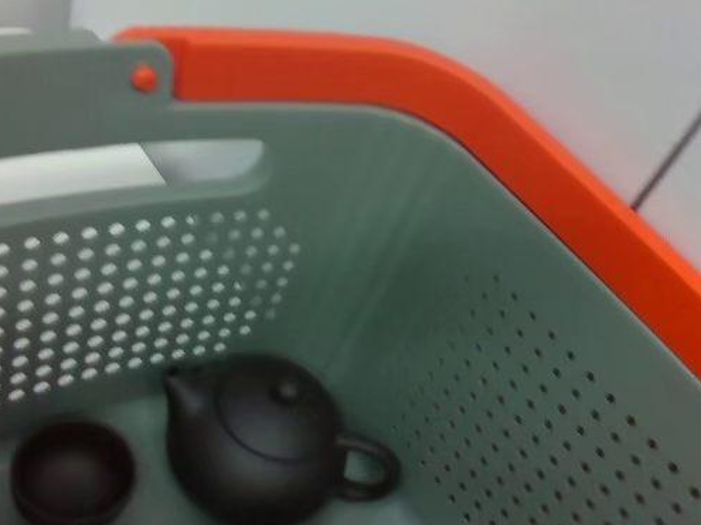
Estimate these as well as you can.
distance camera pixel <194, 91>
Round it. 29 cm
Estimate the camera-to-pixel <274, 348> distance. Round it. 41 cm
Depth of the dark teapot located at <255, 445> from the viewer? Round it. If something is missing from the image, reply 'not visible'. 35 cm
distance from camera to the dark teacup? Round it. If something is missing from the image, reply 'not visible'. 35 cm
